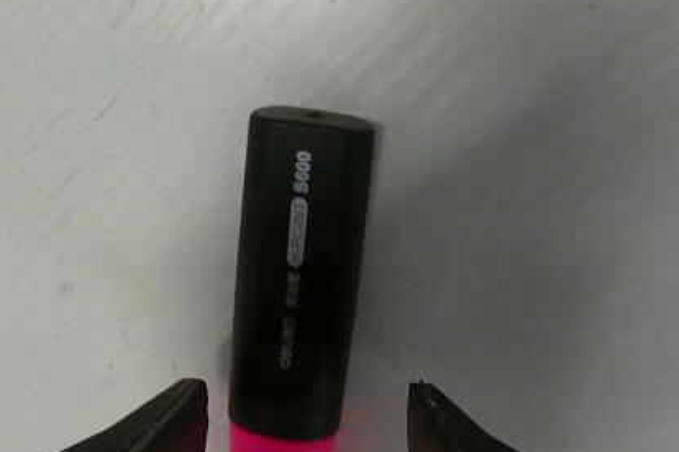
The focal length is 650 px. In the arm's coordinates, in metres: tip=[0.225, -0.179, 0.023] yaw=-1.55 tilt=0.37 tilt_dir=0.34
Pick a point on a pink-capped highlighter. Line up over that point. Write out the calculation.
Pink-capped highlighter: at (294, 293)
Spot straight below the gripper: (304, 396)
Offset right in the image ≈ -0.001 m
Offset up in the image ≈ 0.028 m
Image right, in the arm's axes = (cos(yaw), sin(yaw)) = (cos(-1.55), sin(-1.55)) = (0.021, -1.000)
Image up, in the arm's axes = (-sin(yaw), cos(yaw)) = (1.000, 0.021)
Move = offset right × image right + offset up × image up = -0.001 × (0.021, -1.000) + 0.028 × (1.000, 0.021) = (0.028, 0.002) m
New position = tip + move = (0.225, -0.179) + (0.028, 0.002) = (0.253, -0.177) m
Distance to move = √(0.028² + 0.002²) = 0.028 m
Lined up before the move (within 0.02 m)? 0.028 ≥ 0.02, so no
